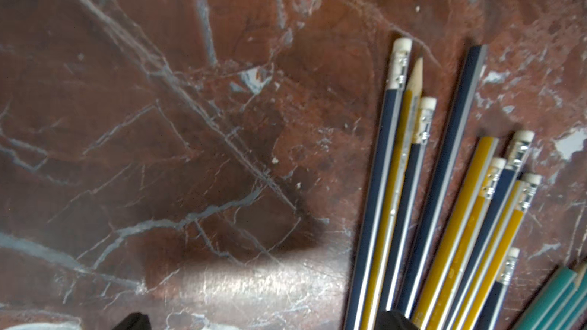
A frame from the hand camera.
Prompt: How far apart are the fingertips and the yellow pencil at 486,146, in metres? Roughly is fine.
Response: 0.13 m in a straight line.

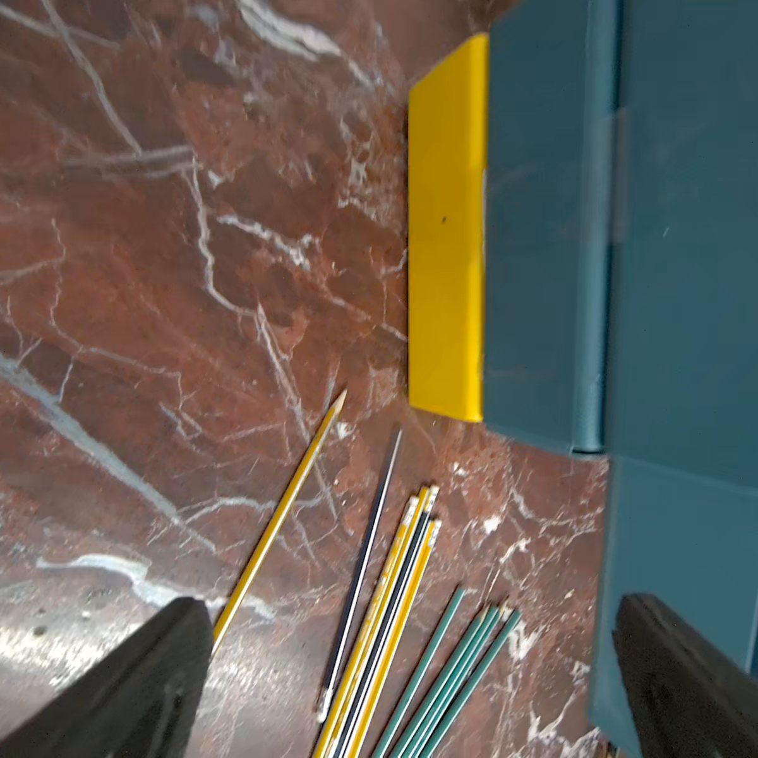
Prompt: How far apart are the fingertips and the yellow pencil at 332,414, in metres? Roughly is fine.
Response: 0.19 m in a straight line.

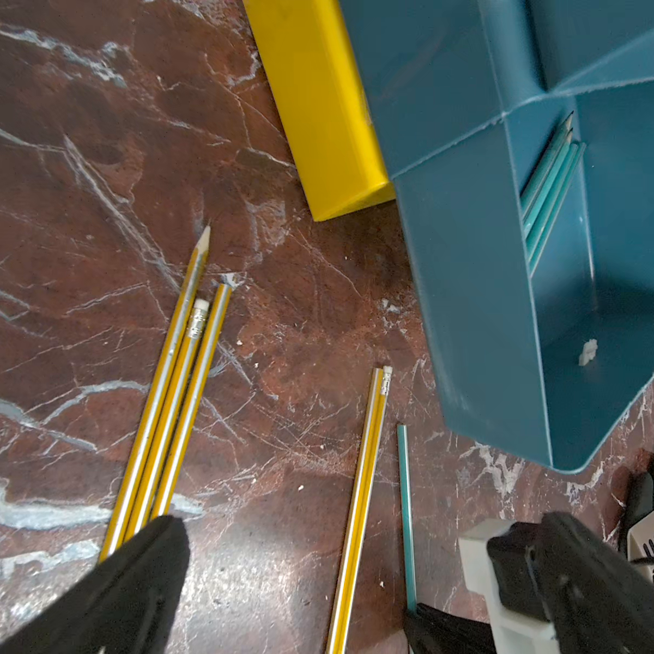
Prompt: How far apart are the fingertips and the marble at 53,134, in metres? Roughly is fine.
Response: 0.20 m in a straight line.

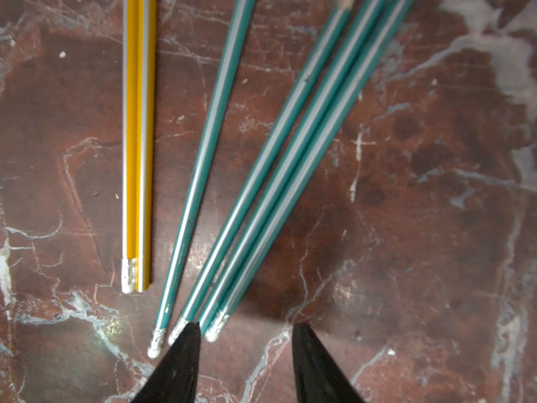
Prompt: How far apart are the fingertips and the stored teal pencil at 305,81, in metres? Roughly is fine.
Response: 0.10 m in a straight line.

